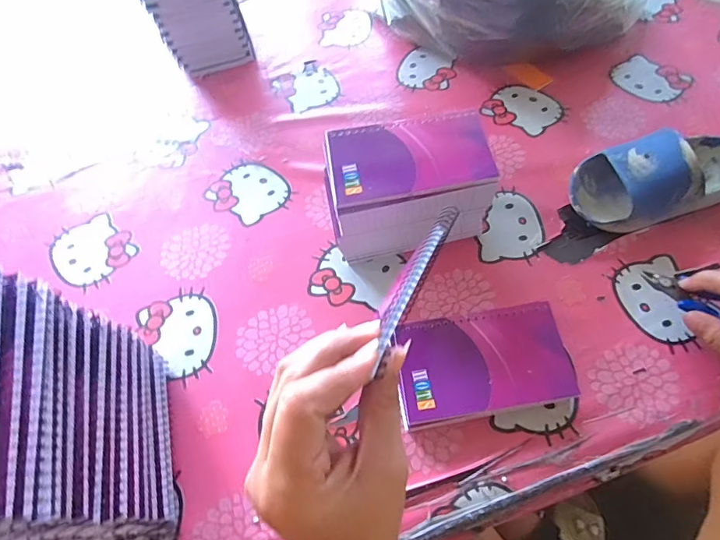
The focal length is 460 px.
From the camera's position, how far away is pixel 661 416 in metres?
0.334

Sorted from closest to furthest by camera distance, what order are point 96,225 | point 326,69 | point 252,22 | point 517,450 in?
point 517,450 < point 96,225 < point 326,69 < point 252,22

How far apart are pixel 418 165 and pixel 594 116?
0.851 feet

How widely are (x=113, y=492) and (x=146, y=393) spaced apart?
0.078 meters

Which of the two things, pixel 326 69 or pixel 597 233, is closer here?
pixel 597 233

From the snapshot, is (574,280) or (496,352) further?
(574,280)

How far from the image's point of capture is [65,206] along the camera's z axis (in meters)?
0.510

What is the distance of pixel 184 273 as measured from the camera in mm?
449

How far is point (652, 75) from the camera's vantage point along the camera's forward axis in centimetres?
51.6

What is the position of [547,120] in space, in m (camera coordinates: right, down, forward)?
(0.210, -0.167, 0.497)

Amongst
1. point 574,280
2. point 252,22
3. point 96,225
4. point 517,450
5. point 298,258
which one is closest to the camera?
point 517,450

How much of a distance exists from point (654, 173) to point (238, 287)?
0.389m

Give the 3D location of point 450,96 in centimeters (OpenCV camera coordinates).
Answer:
(10.7, -20.5, 53.3)

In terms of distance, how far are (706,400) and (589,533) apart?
0.828 m

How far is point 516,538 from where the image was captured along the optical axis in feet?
1.566

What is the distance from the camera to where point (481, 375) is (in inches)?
13.85

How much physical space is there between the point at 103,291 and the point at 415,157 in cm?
32.0

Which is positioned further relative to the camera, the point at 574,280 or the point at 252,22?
the point at 252,22

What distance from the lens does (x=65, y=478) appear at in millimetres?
255

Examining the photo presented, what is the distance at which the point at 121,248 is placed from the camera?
475mm

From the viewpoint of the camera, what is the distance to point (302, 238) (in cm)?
45.5

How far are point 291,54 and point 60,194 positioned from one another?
1.045 ft

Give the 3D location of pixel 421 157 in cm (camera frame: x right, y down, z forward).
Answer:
(5.1, -9.2, 37.1)
